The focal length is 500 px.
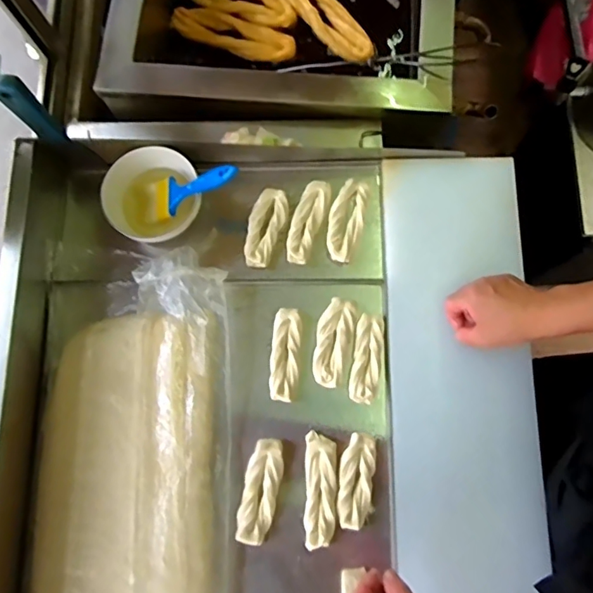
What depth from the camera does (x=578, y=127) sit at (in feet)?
3.777

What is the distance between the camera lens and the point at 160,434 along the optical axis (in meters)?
0.638

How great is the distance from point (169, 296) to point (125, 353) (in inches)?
3.72

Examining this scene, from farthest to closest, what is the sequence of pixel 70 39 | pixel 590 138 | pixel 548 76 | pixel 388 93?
pixel 548 76 > pixel 590 138 > pixel 70 39 > pixel 388 93

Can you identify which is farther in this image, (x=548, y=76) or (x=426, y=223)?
(x=548, y=76)

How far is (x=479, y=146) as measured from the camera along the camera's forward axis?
1.639 meters

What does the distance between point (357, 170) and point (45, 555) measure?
0.671 m

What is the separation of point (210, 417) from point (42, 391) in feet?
0.750

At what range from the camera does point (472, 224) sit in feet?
2.582

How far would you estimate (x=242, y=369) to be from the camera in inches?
26.20

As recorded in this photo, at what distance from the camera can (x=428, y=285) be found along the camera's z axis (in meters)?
0.832

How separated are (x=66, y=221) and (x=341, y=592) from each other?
619 mm

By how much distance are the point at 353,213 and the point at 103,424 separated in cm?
44.4

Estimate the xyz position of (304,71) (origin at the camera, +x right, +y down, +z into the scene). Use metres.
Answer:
(0.013, -0.362, 0.805)

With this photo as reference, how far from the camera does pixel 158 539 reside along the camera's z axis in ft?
2.020

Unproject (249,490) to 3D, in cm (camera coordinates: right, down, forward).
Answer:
(-6.0, 24.7, 64.0)

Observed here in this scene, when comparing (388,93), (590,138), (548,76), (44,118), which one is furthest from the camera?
(548,76)

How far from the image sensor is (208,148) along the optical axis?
703mm

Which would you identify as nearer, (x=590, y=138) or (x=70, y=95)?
(x=70, y=95)

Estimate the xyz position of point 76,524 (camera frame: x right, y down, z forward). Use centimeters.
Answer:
(-28.3, 29.3, 64.6)

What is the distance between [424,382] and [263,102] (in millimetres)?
488

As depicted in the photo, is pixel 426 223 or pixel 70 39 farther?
pixel 70 39

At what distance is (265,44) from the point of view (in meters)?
0.933
